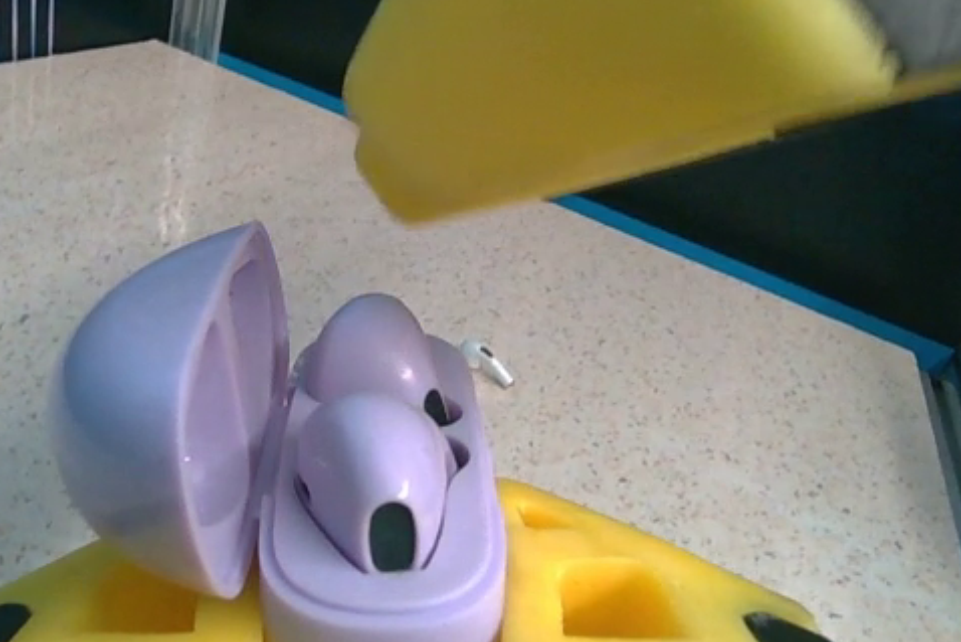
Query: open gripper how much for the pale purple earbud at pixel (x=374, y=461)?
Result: 13mm
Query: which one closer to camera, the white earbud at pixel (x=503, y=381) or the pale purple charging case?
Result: the pale purple charging case
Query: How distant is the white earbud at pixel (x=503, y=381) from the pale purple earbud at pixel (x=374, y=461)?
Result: 348mm
